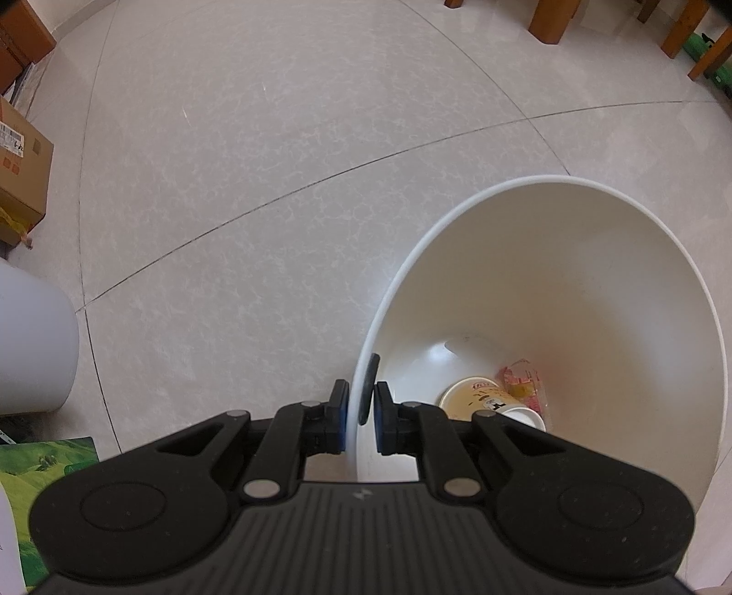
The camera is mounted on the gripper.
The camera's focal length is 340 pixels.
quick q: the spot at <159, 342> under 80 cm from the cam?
Yes
